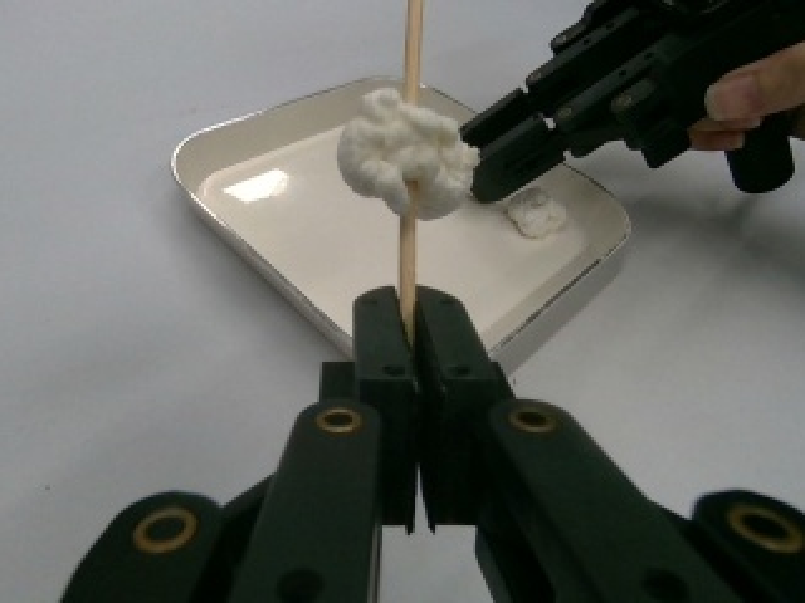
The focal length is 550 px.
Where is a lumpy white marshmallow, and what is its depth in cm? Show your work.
Location: (534, 209)
Edge pixels: (517, 194), (553, 229)
Size in the image = √((553 − 517)² + (229 − 194)²) = 50 px
Real size ≈ 2.2 cm
Depth = focal length × real size ÷ size in the image = 550 × 2.2 ÷ 50 = 24.2 cm
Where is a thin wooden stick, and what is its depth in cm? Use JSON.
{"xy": [408, 295], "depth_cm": 10.1}
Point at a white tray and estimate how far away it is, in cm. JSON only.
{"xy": [315, 234], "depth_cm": 21.6}
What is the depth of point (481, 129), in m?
0.24
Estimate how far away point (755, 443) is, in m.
0.18
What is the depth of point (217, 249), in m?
0.21
